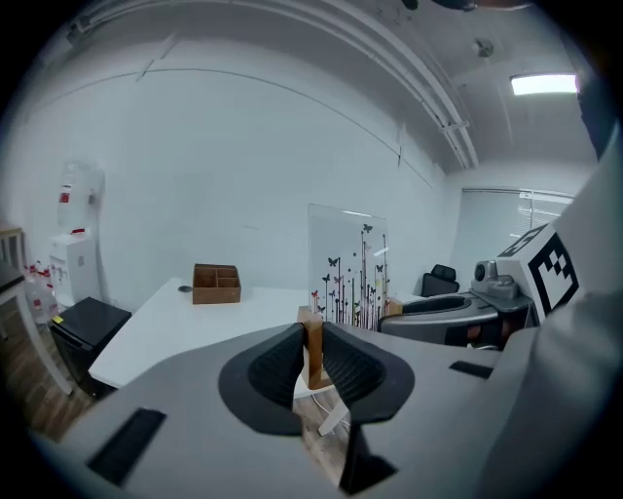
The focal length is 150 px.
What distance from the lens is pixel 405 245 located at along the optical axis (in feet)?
4.895

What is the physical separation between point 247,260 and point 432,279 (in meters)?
2.130

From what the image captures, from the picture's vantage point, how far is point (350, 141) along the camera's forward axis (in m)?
1.037

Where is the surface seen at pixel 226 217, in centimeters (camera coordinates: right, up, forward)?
(-52.5, 20.3, 82.1)

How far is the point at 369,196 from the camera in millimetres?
1197

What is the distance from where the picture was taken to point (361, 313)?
0.413ft

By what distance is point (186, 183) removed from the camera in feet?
2.228

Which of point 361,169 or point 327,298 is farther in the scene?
point 361,169

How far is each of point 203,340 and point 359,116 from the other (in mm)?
1797

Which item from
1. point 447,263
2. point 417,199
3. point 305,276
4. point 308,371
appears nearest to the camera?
point 308,371

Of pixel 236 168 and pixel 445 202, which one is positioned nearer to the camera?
pixel 236 168

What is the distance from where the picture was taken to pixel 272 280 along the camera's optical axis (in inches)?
39.82

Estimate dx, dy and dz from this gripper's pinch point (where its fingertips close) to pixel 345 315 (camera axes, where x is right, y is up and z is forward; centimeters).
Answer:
(2.1, -0.2, 0.9)

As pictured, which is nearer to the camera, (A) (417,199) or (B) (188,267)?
(B) (188,267)

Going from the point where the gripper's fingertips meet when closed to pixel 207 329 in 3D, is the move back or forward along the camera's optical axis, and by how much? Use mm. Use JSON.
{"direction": "forward", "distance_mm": 265}

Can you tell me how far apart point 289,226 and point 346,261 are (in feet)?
2.971

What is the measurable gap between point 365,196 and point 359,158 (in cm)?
33.2

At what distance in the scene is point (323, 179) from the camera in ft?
3.344

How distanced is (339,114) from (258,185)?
91.8cm

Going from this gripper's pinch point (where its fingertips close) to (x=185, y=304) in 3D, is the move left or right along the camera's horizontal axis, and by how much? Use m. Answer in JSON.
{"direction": "left", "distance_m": 0.490}

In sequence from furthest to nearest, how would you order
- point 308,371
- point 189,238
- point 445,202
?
point 445,202 → point 189,238 → point 308,371

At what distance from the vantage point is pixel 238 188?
81.3 cm

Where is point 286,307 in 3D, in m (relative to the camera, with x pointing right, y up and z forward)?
(-0.114, -0.259, 0.643)

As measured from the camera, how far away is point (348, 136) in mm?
1019

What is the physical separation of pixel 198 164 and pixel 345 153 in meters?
1.049

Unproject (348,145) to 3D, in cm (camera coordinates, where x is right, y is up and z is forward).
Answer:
(30.5, 86.3, 103.8)

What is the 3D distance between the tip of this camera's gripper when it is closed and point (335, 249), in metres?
0.057
